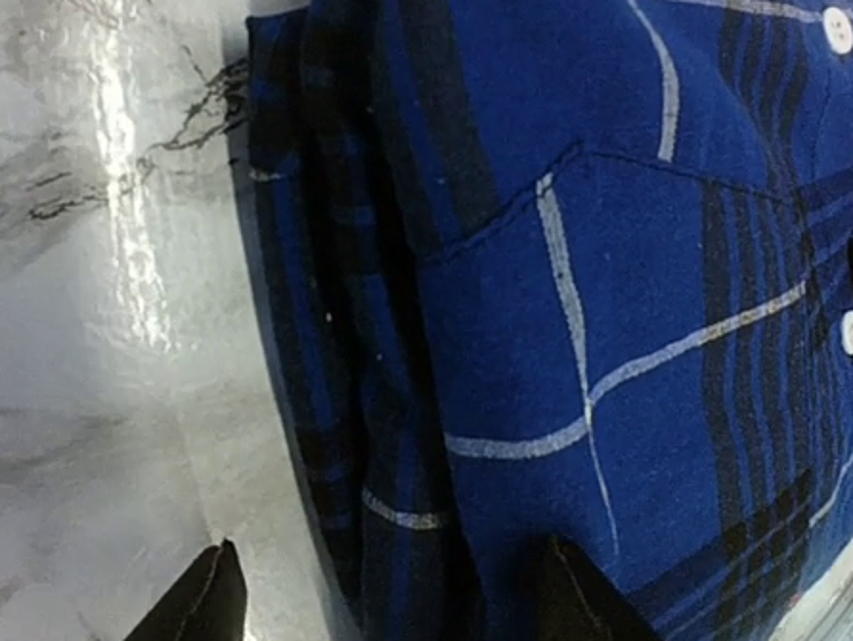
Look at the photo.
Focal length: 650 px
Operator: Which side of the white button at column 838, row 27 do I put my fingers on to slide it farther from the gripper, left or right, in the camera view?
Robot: Left.
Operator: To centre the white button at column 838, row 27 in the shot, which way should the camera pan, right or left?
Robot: Right.
